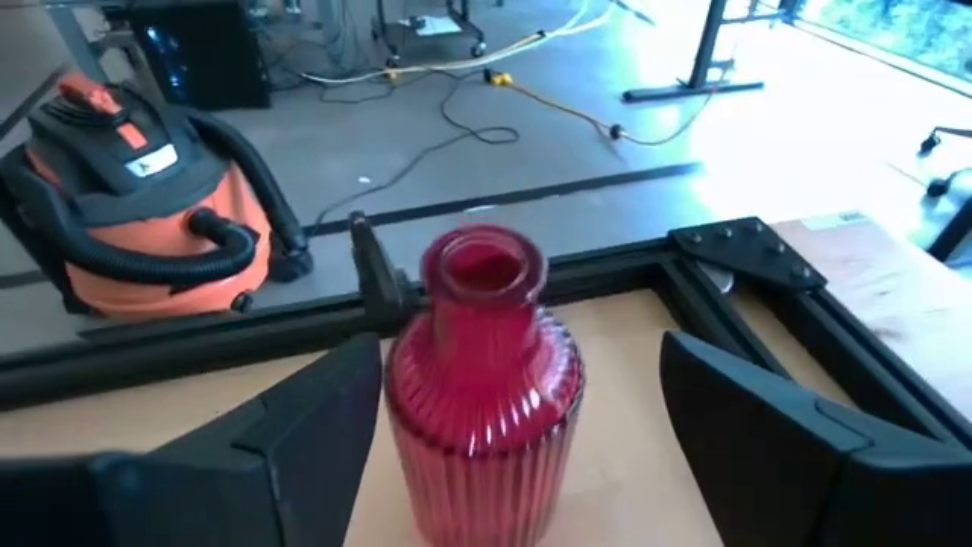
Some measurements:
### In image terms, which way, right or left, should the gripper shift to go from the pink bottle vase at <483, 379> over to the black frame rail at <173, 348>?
left

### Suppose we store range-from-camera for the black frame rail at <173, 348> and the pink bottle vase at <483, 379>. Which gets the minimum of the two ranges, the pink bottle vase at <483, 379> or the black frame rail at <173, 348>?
the pink bottle vase

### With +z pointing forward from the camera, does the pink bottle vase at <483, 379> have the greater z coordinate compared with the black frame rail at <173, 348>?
no

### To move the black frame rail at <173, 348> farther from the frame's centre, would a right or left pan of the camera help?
right

